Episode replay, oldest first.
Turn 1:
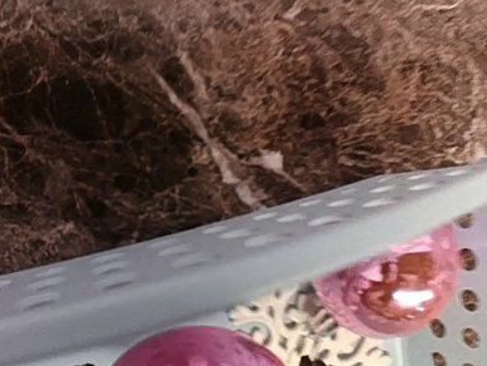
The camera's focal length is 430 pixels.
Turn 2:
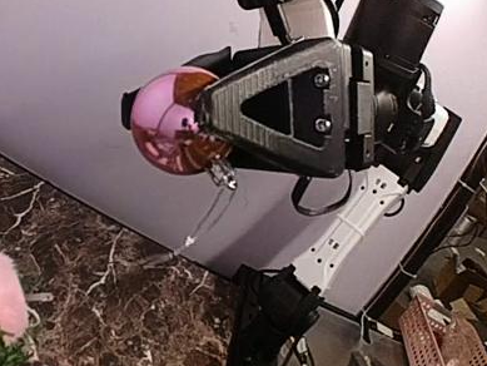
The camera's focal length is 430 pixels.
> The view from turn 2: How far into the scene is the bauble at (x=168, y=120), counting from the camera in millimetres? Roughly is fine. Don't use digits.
one hundred sixty-nine millimetres
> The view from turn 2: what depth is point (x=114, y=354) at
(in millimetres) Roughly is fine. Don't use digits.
four hundred ninety-seven millimetres
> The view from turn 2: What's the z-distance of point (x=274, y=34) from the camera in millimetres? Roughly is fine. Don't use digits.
two hundred thirty-seven millimetres
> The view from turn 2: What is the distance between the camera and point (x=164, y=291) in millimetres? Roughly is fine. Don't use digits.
six hundred fifty-eight millimetres
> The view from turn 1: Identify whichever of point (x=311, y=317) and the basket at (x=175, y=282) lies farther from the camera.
point (x=311, y=317)
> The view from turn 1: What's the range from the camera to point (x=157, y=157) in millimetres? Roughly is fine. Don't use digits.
one hundred thirty millimetres
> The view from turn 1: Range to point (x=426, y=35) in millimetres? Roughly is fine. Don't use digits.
one hundred seventy-two millimetres
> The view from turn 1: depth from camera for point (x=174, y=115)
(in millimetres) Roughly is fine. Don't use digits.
one hundred thirty-one millimetres
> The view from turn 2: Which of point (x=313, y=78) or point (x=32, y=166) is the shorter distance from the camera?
point (x=313, y=78)
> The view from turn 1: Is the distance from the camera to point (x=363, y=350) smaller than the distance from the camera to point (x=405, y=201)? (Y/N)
N
